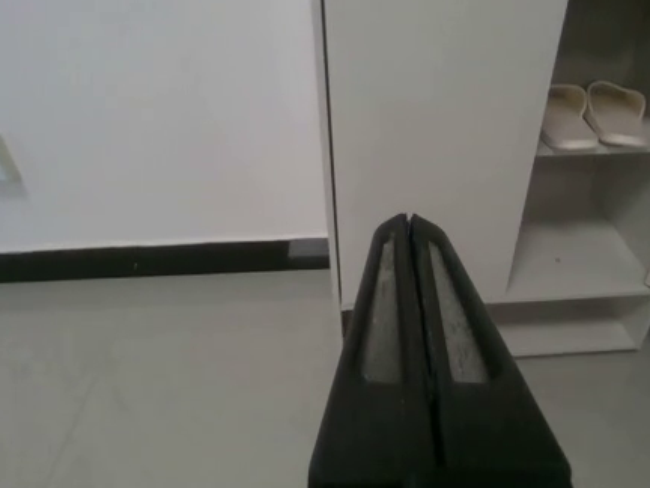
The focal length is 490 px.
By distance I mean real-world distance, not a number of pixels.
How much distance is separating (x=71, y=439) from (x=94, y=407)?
50mm

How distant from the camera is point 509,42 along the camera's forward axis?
1.491ft

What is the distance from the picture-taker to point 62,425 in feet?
2.327

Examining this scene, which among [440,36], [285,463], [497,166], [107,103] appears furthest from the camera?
[107,103]

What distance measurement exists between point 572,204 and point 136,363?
0.759 metres

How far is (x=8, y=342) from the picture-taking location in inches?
33.02

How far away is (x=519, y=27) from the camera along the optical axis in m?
0.448

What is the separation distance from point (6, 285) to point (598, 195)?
1049mm

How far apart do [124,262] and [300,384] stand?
405 millimetres

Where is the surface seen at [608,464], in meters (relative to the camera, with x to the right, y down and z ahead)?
(0.369, 0.287, 0.603)

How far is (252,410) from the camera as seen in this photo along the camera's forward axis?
0.702 m

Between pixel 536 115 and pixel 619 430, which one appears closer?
pixel 536 115

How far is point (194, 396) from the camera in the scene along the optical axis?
0.728 m

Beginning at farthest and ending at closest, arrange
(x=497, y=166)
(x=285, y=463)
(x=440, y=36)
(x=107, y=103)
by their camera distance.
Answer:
(x=107, y=103)
(x=285, y=463)
(x=497, y=166)
(x=440, y=36)

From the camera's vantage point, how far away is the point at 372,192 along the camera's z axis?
21.44 inches

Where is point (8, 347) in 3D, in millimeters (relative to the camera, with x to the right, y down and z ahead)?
(-506, 166, 831)

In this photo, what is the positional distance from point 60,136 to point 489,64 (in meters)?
0.638

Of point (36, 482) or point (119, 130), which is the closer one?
point (36, 482)

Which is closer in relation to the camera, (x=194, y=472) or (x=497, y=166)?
(x=497, y=166)

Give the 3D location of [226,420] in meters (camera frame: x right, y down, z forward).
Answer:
(-0.135, 0.245, 0.692)

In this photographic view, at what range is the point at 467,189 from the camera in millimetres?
551

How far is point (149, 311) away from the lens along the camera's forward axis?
0.861m

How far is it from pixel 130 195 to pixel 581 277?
2.356 ft
